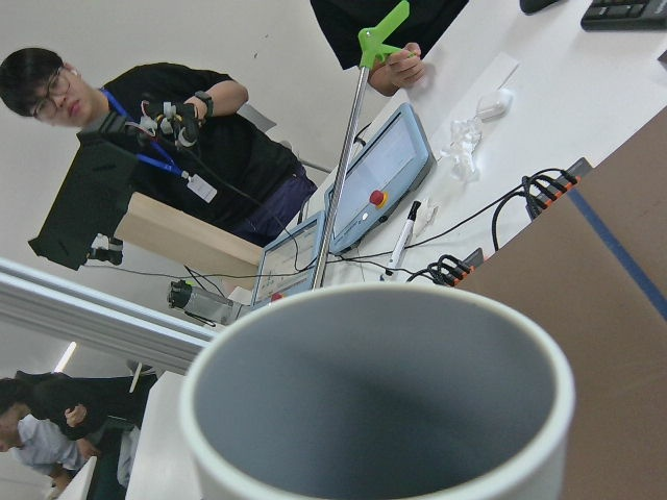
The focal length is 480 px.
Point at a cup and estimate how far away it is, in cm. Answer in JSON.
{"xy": [357, 391], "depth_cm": 15.8}
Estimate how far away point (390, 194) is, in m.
0.91
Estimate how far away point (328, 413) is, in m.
0.15
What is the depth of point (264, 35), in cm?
213.5
